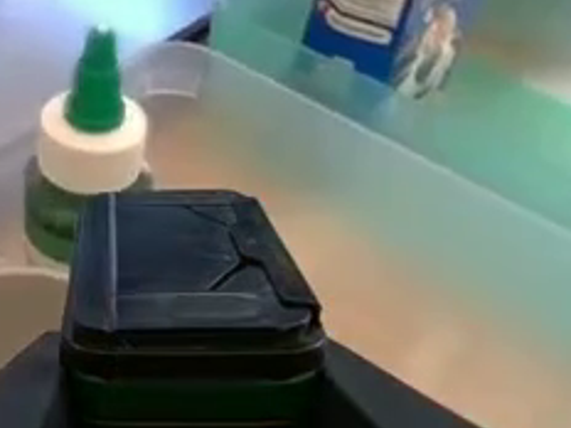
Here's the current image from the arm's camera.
Estimate how far from the lens the black lid @ column 190, row 284 is.
(1) 10 cm (2) 28 cm (3) 16 cm (4) 49 cm
=> 1
am i right that the green pointed cap @ column 94, row 89 is further from camera than pixel column 1, row 414
(1) No (2) Yes
=> 2
How far is pixel column 141, row 303 from where the picture was taken?
(1) 37 cm (2) 18 cm (3) 9 cm
=> 3
